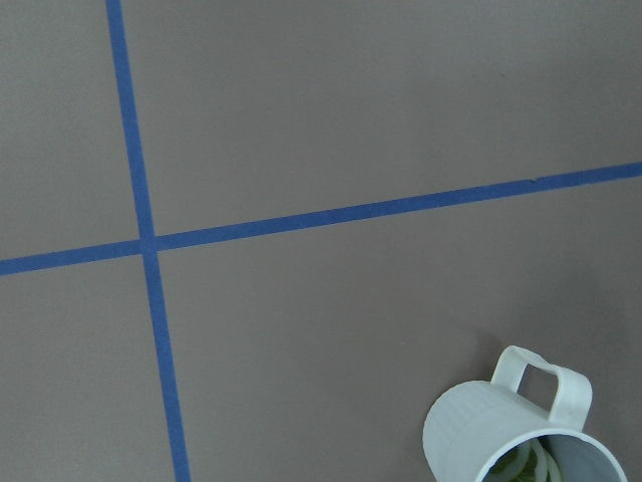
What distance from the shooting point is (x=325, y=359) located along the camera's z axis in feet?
1.033

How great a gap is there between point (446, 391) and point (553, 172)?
0.552 ft

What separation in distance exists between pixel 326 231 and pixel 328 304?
1.95 inches

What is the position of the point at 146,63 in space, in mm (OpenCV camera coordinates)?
(-117, -121, 313)

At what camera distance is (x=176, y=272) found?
311 mm

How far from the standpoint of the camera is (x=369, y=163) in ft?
1.044

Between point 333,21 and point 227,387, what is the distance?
258 millimetres

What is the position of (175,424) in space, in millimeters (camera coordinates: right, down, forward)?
(-97, 120, 310)

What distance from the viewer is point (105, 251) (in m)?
0.309

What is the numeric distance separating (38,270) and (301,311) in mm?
175

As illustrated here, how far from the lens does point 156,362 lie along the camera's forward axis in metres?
0.310

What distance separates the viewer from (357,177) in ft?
1.043

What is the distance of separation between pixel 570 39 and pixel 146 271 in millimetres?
333

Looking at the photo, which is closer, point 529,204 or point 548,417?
point 548,417

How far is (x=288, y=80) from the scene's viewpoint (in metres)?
0.317

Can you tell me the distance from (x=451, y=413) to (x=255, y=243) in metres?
0.164

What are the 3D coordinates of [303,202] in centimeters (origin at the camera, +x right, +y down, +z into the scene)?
(-1.2, -2.8, 31.6)

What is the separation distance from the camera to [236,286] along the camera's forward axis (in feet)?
1.027

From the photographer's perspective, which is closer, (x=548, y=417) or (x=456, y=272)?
(x=548, y=417)

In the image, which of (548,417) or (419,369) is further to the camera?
(419,369)

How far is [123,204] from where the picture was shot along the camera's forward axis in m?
0.310
